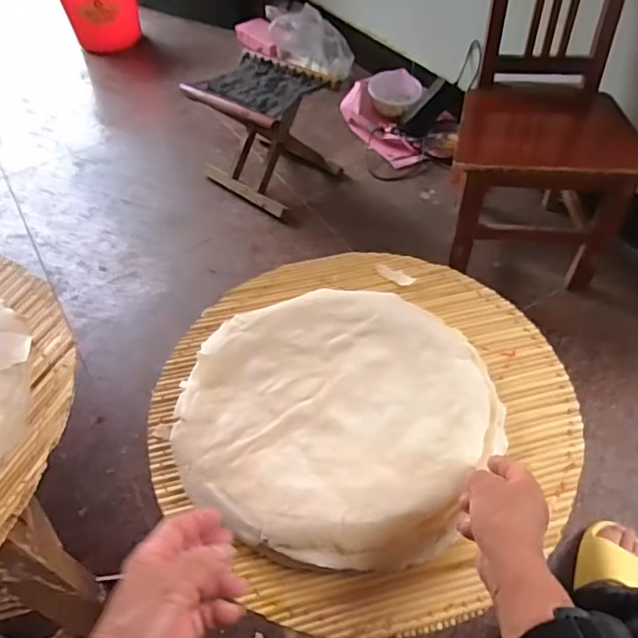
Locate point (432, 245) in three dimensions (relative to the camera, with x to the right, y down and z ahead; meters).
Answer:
(0.281, -0.180, 1.350)

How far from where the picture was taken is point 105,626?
33.3 cm

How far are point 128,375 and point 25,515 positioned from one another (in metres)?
0.609

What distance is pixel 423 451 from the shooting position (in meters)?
0.588

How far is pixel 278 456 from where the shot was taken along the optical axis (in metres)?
0.600

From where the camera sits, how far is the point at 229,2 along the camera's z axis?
226.2 cm

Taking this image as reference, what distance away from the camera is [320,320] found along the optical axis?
731 millimetres

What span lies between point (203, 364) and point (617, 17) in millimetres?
1031

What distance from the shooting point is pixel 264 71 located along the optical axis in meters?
1.385

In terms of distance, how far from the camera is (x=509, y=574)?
0.405 m

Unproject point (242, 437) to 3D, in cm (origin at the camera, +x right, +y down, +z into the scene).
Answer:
(-8.6, 13.4, 61.7)

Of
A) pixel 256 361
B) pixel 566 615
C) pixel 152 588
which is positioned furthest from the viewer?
pixel 256 361

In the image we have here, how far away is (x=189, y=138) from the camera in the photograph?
1.640 m

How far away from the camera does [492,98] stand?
1.177m

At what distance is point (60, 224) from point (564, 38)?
1.292 meters

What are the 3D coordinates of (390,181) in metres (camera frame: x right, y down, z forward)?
(0.196, -0.376, 1.495)

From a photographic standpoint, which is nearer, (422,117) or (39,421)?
(39,421)

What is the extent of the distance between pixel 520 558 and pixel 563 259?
93.5 centimetres

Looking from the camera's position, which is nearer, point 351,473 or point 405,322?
point 351,473

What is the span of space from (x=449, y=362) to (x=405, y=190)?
0.873 meters

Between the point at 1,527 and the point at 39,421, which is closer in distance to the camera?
the point at 1,527

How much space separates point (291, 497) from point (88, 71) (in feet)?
7.374

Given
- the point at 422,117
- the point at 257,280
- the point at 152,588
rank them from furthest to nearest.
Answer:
the point at 422,117 > the point at 257,280 > the point at 152,588
